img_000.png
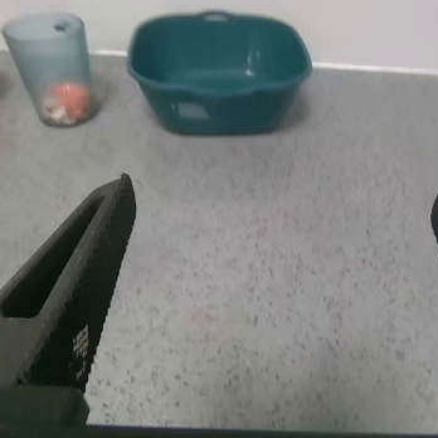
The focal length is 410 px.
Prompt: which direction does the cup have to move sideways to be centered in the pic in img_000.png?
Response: right

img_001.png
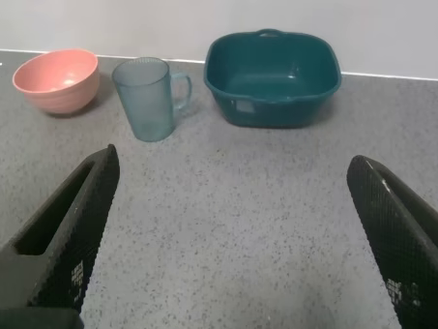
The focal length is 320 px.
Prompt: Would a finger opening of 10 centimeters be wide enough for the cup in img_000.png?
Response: Yes

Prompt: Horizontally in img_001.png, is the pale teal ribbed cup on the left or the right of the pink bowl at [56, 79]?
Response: right

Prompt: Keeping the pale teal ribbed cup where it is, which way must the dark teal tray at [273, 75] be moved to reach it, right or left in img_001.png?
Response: left

